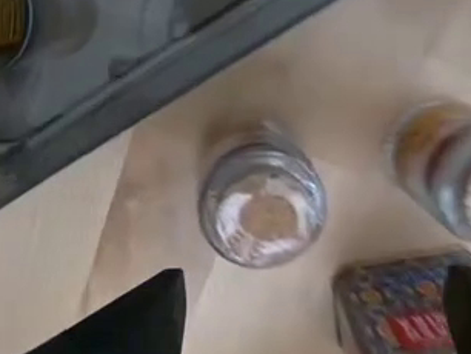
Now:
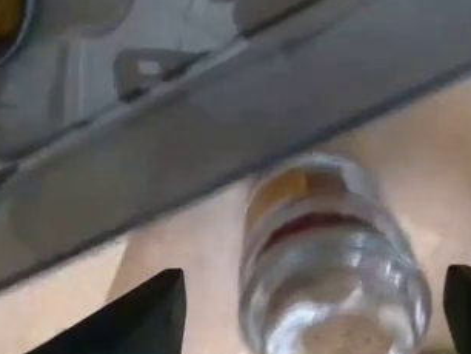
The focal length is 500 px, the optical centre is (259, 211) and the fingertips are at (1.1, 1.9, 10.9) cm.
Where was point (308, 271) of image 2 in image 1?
[240, 174]
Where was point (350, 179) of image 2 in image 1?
[267, 123]
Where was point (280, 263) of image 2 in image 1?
[222, 174]
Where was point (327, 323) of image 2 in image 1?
[255, 205]
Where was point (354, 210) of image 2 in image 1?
[269, 140]
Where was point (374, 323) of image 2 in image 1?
[286, 203]
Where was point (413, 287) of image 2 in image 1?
[312, 183]
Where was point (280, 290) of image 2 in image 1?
[223, 188]
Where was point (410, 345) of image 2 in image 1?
[312, 220]
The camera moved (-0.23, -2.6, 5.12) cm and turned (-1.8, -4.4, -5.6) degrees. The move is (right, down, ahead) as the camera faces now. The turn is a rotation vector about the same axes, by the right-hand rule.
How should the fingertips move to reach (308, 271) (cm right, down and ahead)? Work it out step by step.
Match in image 1: (240, 174)
Lens distortion: small
With the camera's turn undone = (240, 174) rotated by (1.8, 4.4, 5.6) degrees = (283, 158)
Disparity in y = 158 - 271 = -113 px
Pixels from centre = 158 - 211 = -53 px
Depth = (focal length × move down - pixels from centre × move ahead) / disparity = (500 × (-2.6) - (-53) × 5.12) / (-113) = (-1300 - (-271.36)) / (-113) = -1028.64 / (-113) = 9.1 cm
Right of the camera = (x - centre x) × depth / focal length = (308 - 259) × 9.1 / 500 = 0.9 cm
Down from the camera = (y - centre y) × depth / focal length = (271 - 211) × 9.1 / 500 = 1.1 cm
Offset = (right, down, depth) - fingertips = (0.9, 1.1, 9.1) - (1.1, 1.9, 10.9) = (-0.2, -0.8, -1.8) cm
Is that point where the fingertips would close? maybe
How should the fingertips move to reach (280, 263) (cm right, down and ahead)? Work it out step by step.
Match in image 1: (222, 174)
Lens distortion: small
With the camera's turn undone = (222, 174) rotated by (1.8, 4.4, 5.6) degrees = (265, 157)
Disparity in y = 157 - 263 = -106 px
Pixels from centre = 157 - 211 = -54 px
Depth = (focal length × move down - pixels from centre × move ahead) / disparity = (500 × (-2.6) - (-54) × 5.12) / (-106) = (-1300 - (-276.48)) / (-106) = -1023.52 / (-106) = 9.7 cm
Right of the camera = (x - centre x) × depth / focal length = (280 - 259) × 9.7 / 500 = 0.4 cm
Down from the camera = (y - centre y) × depth / focal length = (263 - 211) × 9.7 / 500 = 1.0 cm
Offset = (right, down, depth) - fingertips = (0.4, 1.0, 9.7) - (1.1, 1.9, 10.9) = (-0.7, -0.9, -1.2) cm
Is that point where the fingertips would close? maybe
